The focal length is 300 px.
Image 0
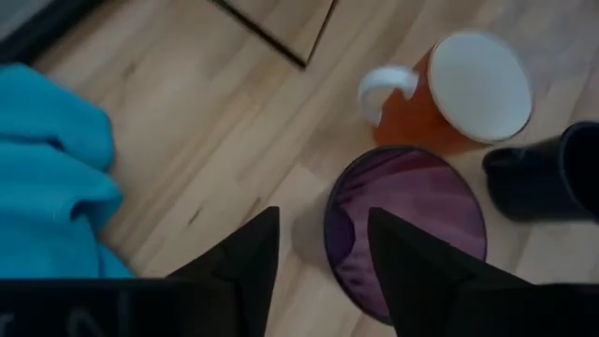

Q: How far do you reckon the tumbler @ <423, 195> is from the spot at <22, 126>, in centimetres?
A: 28.4
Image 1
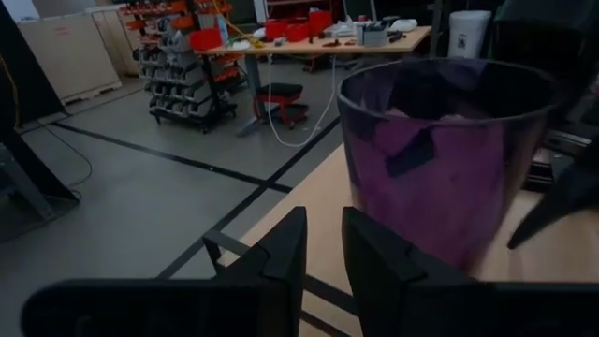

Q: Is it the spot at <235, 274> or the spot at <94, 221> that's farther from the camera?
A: spot at <94, 221>
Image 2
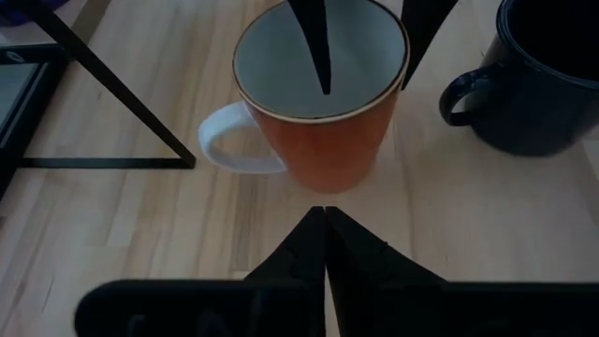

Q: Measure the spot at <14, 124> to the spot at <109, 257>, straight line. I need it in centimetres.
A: 19.1
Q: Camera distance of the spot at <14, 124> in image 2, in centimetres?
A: 31.1
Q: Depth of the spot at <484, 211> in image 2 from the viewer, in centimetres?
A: 22.5
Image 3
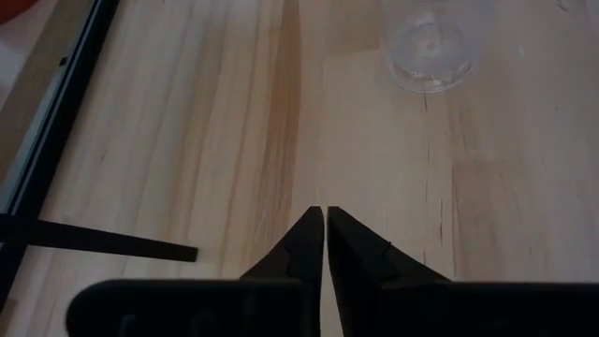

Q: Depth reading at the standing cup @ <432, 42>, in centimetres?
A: 23.2
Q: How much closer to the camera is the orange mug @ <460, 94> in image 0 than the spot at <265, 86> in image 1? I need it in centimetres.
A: 247.8
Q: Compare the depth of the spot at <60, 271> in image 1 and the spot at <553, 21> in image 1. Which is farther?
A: spot at <60, 271> in image 1
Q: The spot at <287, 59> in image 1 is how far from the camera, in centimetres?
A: 452.3
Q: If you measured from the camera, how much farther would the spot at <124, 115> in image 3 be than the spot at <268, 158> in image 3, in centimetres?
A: 7.4
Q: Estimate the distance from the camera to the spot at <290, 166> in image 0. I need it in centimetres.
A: 30.5
